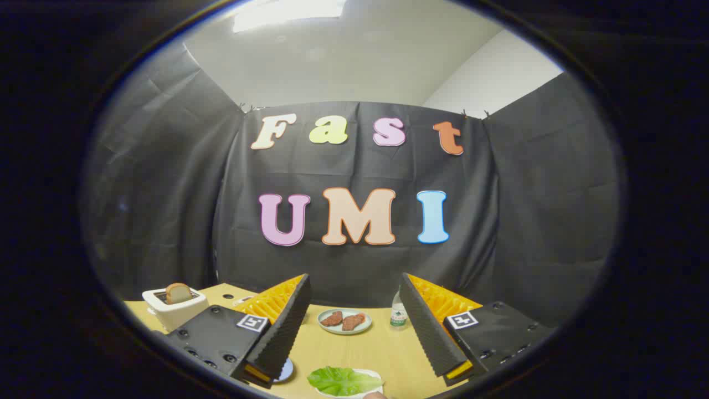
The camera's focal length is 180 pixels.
<question>Report the depth value at the surface at column 277, row 211. In inches, please.</question>
<answer>35.2 inches</answer>
<question>How long would a straight line from the surface at column 463, row 287 to the surface at column 467, row 137 be (inches)?</question>
<answer>39.2 inches</answer>
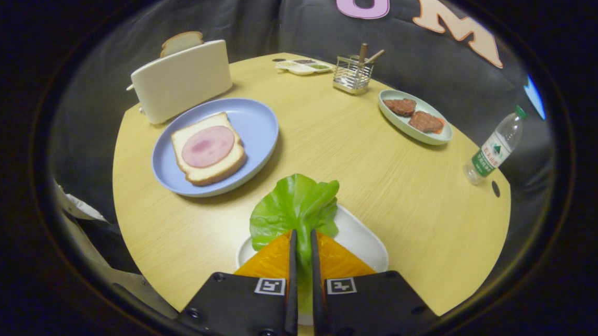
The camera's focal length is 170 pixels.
<question>Report the depth value at the round pale wooden table located at column 334, row 146. In inches, please.</question>
<answer>10.5 inches</answer>
<question>How long would a straight line from the round pale wooden table located at column 334, row 146 to the surface at column 423, row 204 be (inches)?</question>
<answer>7.0 inches</answer>
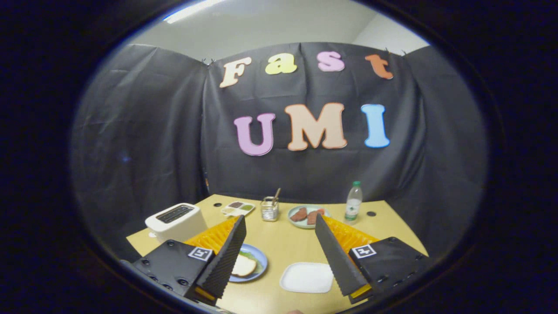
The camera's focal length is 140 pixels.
<question>Report the depth value at the small divided dish located at column 238, row 208. In inches, please.</question>
<answer>27.6 inches</answer>
<question>How long would a straight line from the yellow table located at column 283, row 244 to the utensil located at column 270, row 208 be (inches)?</question>
<answer>8.2 inches</answer>
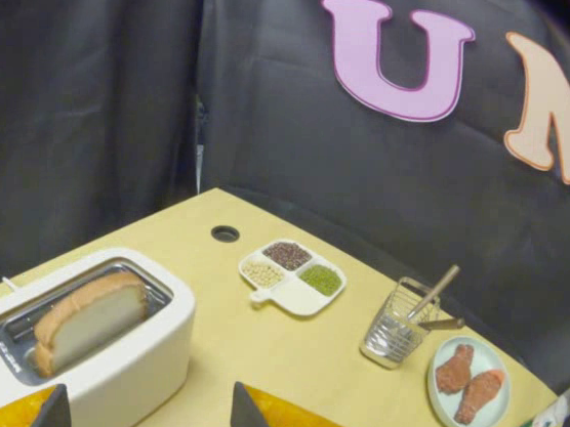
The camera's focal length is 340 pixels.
<question>Report the depth value at the tabletop located at column 236, row 342. In inches, please.</question>
<answer>16.3 inches</answer>
<question>How long would a straight line from the tabletop located at column 236, row 342 to the toaster located at column 113, row 363 be (inches)?</question>
<answer>10.0 inches</answer>
